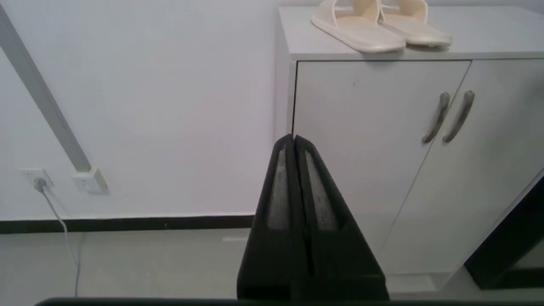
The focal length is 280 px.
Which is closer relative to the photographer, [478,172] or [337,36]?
[337,36]

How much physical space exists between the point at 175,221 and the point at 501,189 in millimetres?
820

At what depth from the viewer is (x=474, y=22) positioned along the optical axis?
0.446m

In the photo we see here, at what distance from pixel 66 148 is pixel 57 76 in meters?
0.182

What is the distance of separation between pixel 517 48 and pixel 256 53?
409mm

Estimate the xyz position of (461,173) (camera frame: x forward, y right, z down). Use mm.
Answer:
(464, 327, 29)

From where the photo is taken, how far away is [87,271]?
0.799 meters

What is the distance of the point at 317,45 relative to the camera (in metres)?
0.329

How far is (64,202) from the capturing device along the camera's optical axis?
2.632ft

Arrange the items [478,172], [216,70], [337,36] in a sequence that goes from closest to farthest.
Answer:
[337,36] < [478,172] < [216,70]

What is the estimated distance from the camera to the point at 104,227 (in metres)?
0.866

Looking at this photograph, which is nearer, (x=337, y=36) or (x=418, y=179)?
(x=337, y=36)

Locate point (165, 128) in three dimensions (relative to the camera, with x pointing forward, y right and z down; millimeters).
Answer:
(659, -247, -66)

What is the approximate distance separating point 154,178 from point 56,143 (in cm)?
24.0

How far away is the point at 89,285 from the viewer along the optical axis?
775 mm

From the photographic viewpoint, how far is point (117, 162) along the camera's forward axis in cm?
71.7

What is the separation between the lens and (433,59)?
0.330 metres

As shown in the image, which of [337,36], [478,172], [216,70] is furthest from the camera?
[216,70]

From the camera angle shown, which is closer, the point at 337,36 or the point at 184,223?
the point at 337,36

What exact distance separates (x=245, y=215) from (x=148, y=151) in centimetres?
34.7

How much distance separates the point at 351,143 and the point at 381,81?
98 millimetres

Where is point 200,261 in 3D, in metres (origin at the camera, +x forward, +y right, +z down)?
(0.827, -0.206, 0.314)

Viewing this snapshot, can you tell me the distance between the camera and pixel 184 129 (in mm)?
663
